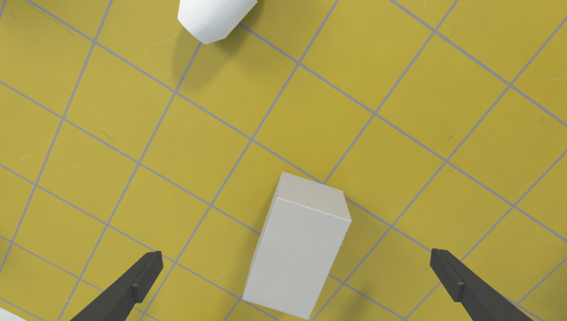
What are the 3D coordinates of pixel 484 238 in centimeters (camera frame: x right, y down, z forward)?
(9.9, 3.8, 15.9)

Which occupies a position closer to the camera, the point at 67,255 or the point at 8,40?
the point at 8,40

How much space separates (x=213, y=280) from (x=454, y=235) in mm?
127

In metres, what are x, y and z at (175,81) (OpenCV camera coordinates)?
(-0.048, -0.036, 0.146)

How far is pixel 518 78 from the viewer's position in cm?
13.7

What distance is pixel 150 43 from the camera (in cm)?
14.1

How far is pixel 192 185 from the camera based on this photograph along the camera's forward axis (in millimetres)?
160

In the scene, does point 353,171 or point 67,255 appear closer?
point 353,171

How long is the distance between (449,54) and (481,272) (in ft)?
0.36

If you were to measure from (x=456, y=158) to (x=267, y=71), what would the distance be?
3.74 inches

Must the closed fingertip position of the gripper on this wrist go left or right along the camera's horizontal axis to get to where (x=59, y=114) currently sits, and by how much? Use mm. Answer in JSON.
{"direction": "left", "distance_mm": 111}

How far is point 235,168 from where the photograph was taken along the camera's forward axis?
15.6 cm

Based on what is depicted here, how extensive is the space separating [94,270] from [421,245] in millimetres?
176

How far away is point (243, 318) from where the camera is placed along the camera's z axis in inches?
7.17

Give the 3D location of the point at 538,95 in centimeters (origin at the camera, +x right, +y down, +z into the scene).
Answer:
(10.9, -2.8, 13.8)

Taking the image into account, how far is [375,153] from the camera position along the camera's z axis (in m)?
0.15

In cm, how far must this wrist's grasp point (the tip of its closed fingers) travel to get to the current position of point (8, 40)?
15.9

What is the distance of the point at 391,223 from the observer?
0.524 ft

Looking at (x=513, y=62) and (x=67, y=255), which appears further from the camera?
(x=67, y=255)

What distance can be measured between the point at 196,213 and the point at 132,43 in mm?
85

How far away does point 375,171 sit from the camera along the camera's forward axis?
152mm

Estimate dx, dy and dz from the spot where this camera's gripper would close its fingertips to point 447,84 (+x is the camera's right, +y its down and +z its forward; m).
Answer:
(0.066, -0.072, 0.008)

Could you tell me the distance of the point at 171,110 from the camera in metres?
0.15
